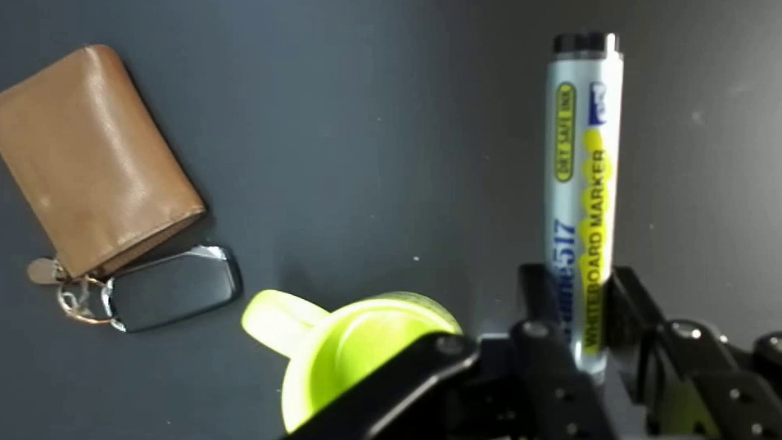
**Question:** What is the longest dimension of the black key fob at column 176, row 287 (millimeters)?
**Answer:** Approx. 75 mm.

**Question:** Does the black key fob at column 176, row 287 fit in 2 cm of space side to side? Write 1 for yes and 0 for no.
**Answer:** 0

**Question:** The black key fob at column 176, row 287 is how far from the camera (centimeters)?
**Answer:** Approx. 33.9 cm.

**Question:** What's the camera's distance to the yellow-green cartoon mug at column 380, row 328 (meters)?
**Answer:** Approx. 0.349 m.

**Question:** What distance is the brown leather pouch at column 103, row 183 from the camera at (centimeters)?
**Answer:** Approx. 32.5 cm.

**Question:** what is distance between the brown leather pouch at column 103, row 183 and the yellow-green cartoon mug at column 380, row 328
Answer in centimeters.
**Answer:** Approx. 16.9 cm.

